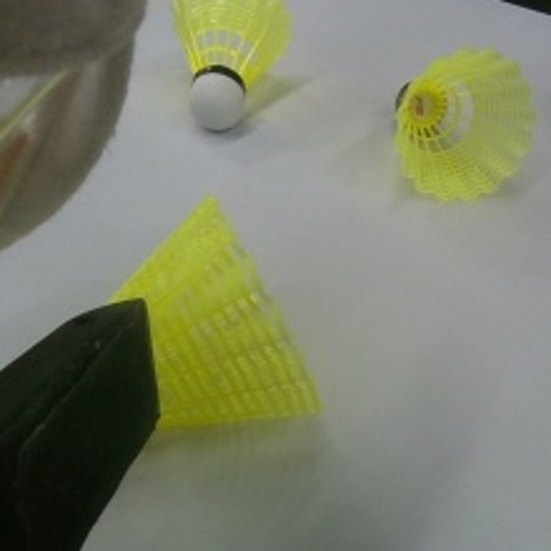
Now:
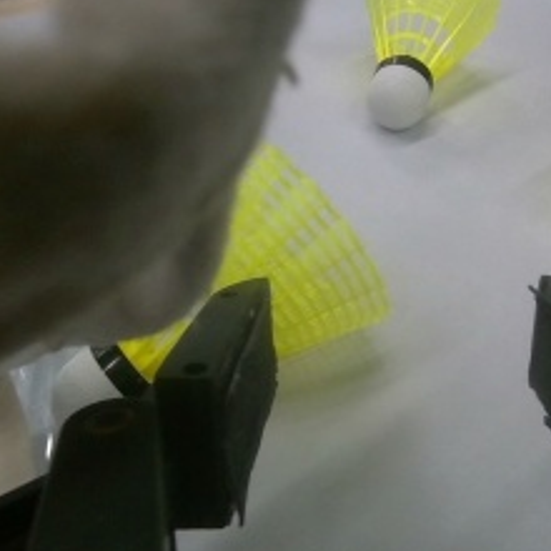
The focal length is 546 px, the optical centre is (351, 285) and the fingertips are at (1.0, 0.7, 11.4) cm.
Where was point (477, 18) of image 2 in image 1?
[273, 32]
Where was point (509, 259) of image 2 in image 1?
[333, 216]
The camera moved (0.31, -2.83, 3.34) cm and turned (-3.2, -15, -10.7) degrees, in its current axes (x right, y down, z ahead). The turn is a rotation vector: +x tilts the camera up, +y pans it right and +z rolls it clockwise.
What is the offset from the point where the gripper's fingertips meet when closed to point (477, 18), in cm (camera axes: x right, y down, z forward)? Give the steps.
Match in image 1: (273, 32)
Lens distortion: small
Without the rotation = (273, 32) rotated by (3.2, 15, 10.7) degrees = (469, -5)
Parallax in y = -5 - 18 = -23 px
Pixels from centre = -5 - 285 = -290 px
Depth = (focal length * move down - pixels from centre * move ahead) / parallax = (546 * (-2.83) - (-290) * 3.34) / (-23) = (-1545.18 - (-968.6)) / (-23) = -576.58 / (-23) = 25.1 cm
Right of the camera = (x - centre x) * depth / focal length = (477 - 351) * 25.1 / 546 = 5.8 cm
Down from the camera = (y - centre y) * depth / focal length = (18 - 285) * 25.1 / 546 = -12.3 cm
From the fingertips = (right, down, depth) - fingertips = (5.8, -12.3, 25.1) - (1.0, 0.7, 11.4) = (4.8, -13.0, 13.7) cm
Between the fingers? no
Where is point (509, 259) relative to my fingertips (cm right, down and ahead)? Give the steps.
Match in image 1: (333, 216)
Lens distortion: small
Without the rotation = (333, 216) rotated by (3.2, 15, 10.7) degrees = (495, 194)
Parallax in y = 194 - 259 = -65 px
Pixels from centre = 194 - 285 = -91 px
Depth = (focal length * move down - pixels from centre * move ahead) / parallax = (546 * (-2.83) - (-91) * 3.34) / (-65) = (-1545.18 - (-303.94)) / (-65) = -1241.24 / (-65) = 19.1 cm
Right of the camera = (x - centre x) * depth / focal length = (509 - 351) * 19.1 / 546 = 5.5 cm
Down from the camera = (y - centre y) * depth / focal length = (259 - 285) * 19.1 / 546 = -0.9 cm
From the fingertips = (right, down, depth) - fingertips = (5.5, -0.9, 19.1) - (1.0, 0.7, 11.4) = (4.5, -1.6, 7.7) cm
Between the fingers? no
